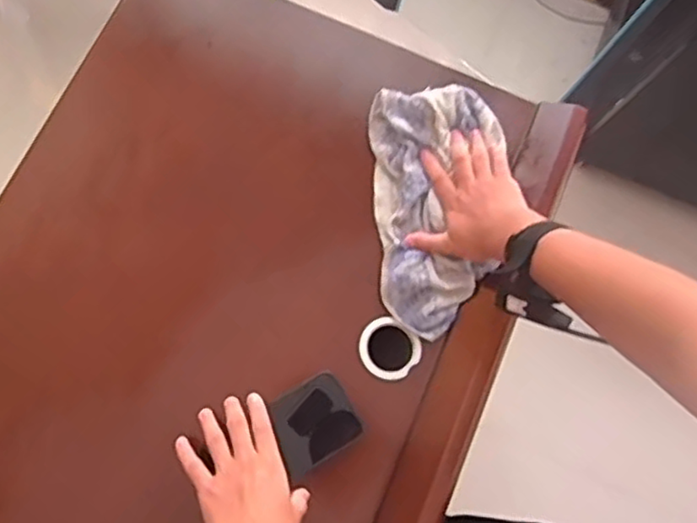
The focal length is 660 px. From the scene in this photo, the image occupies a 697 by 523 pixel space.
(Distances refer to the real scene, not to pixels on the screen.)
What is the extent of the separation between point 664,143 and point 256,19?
946 mm

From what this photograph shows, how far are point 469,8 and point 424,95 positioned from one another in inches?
37.90

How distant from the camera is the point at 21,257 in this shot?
26.49 inches

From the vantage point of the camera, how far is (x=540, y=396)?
4.718ft

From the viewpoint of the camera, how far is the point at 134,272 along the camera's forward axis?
0.70 meters

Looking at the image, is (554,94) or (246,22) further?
(554,94)

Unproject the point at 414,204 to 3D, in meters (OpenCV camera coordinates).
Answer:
(0.070, -0.061, 0.714)

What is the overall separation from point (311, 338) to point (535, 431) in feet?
2.83

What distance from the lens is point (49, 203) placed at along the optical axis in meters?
0.69

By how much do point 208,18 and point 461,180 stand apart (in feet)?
1.15

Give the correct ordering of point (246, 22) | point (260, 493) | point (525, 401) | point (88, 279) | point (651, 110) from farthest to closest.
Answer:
1. point (525, 401)
2. point (651, 110)
3. point (246, 22)
4. point (88, 279)
5. point (260, 493)

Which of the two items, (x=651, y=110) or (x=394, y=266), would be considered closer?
(x=394, y=266)

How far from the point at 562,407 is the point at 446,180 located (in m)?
0.88

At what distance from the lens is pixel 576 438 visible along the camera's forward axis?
1.43m

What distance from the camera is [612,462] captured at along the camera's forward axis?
1418mm

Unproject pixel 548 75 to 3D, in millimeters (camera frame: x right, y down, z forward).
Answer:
(464, -434, 1564)

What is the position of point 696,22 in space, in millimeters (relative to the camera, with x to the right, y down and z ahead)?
(644, -446, 1264)

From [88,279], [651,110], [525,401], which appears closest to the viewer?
[88,279]

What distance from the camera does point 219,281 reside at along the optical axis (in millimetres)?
725

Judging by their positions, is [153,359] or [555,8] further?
[555,8]

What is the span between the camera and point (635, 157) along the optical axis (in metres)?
1.42

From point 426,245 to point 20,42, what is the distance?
1.41m

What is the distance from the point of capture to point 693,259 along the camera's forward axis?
1.75m
